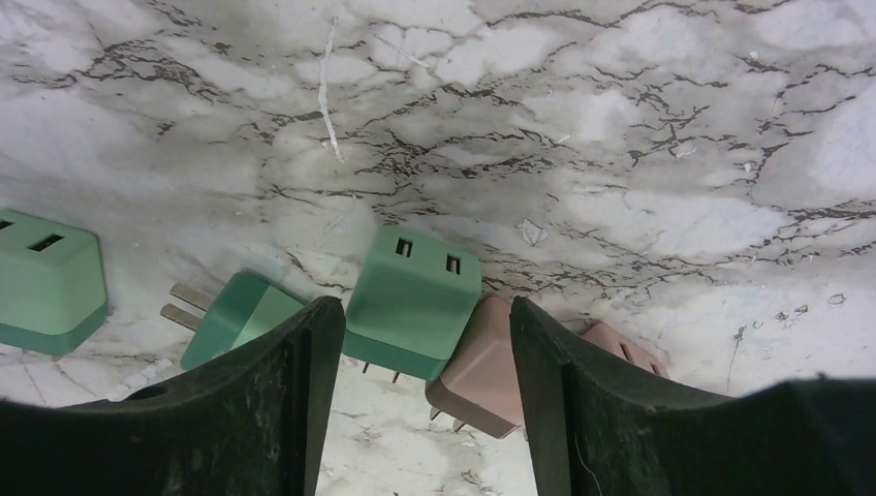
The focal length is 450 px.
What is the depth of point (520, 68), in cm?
13.4
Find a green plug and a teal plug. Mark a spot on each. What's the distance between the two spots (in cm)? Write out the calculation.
Green plug: at (53, 286), depth ≈ 15.8 cm
Teal plug: at (414, 297), depth ≈ 14.9 cm
Offset across the image ≈ 13.0 cm
Depth offset = 15.8 - 14.9 = 0.9 cm
Distance = √(offset across the image² + depth offset²) = √(13.0² + 0.9²) = 13.0 cm
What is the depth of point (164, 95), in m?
0.145
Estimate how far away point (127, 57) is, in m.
0.139
